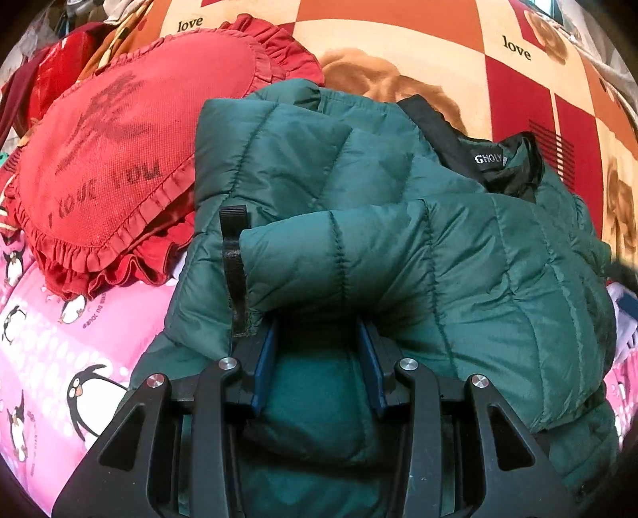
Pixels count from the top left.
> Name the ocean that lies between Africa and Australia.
The Indian Ocean lies between Africa and Australia.
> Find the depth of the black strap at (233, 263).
about 9.6 centimetres
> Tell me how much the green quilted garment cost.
Can't tell from the photo
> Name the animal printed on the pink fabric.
Penguins
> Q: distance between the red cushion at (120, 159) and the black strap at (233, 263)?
about 16.3 centimetres
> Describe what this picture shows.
A black two-armed gripper reaches over a folded green quilted jacket, with a red ruffled cushion beside it and colourful patterned fabrics around them.
